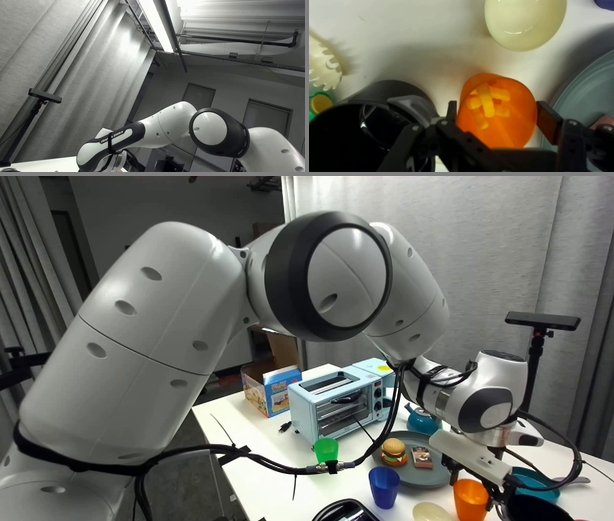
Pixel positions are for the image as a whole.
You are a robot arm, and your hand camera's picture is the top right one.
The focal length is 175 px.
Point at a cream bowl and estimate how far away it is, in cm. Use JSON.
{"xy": [525, 26], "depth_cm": 19.2}
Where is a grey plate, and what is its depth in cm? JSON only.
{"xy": [578, 100], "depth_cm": 24.1}
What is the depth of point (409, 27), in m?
0.20
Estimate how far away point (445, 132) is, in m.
0.11
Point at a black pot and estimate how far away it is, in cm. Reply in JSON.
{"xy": [389, 89], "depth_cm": 17.9}
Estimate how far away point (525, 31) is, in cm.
19.2
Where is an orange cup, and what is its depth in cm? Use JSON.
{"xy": [513, 129], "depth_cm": 16.7}
